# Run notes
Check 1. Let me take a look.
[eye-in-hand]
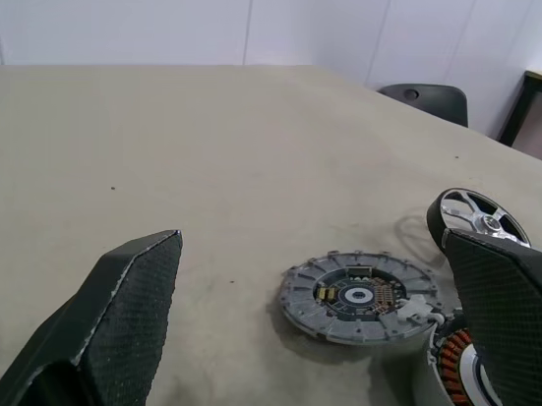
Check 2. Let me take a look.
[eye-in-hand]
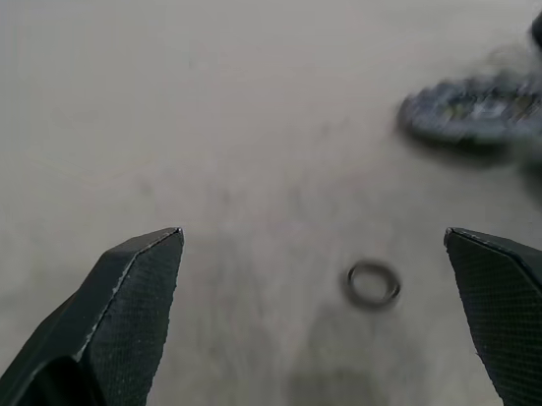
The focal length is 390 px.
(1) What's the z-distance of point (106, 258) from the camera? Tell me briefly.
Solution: Depth: 0.076 meters.
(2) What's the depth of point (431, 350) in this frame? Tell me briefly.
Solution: Looks like 0.117 meters.
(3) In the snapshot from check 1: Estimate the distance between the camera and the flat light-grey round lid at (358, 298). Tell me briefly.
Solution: About 0.220 meters from the camera.
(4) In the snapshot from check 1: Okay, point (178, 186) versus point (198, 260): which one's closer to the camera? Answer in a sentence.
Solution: Point (198, 260) is closer to the camera.
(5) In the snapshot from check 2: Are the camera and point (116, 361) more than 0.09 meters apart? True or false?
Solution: false
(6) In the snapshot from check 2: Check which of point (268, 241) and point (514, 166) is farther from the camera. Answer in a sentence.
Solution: That's point (514, 166).
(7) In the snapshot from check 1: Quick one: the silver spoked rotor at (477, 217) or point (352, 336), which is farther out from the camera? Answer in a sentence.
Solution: The silver spoked rotor at (477, 217) is further away.
